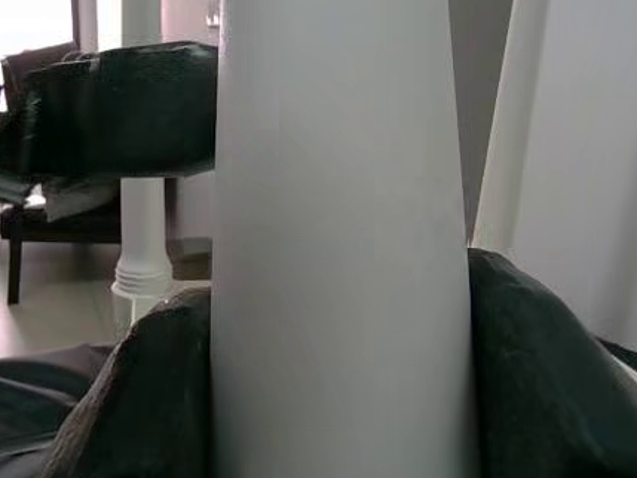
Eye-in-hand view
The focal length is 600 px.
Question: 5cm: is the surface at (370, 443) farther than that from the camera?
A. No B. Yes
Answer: B

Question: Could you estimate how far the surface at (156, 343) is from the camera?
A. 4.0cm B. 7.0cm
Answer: B

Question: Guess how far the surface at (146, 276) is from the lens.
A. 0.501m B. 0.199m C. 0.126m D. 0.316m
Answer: A

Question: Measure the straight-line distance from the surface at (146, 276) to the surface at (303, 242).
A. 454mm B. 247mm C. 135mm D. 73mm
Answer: A

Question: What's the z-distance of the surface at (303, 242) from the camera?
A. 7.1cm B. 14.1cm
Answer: A

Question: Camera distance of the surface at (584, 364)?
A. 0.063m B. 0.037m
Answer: A

